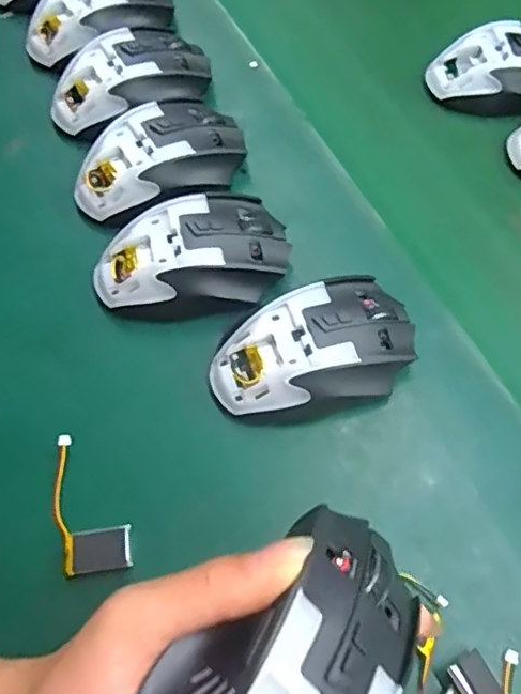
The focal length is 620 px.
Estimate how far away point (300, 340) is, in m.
0.33
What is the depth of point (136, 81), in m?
0.42
